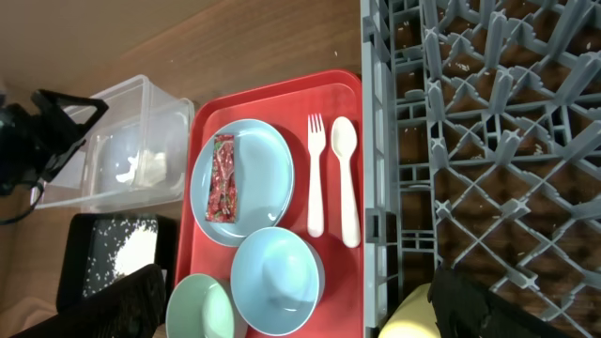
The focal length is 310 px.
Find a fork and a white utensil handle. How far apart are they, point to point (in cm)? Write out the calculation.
Fork: pixel (315, 122), depth ≈ 40.9 cm
White utensil handle: pixel (315, 202), depth ≈ 38.3 cm
Difference in the image plane ≈ 10.4 cm
Depth difference = 40.9 − 38.3 = 2.6 cm
Total distance = √(difference in the image plane² + depth difference²) = √(10.4² + 2.6²) = 10.7 cm
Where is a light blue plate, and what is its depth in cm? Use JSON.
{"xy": [264, 167], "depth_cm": 44.0}
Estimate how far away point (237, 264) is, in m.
0.378
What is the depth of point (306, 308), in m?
0.353
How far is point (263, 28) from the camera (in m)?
0.507
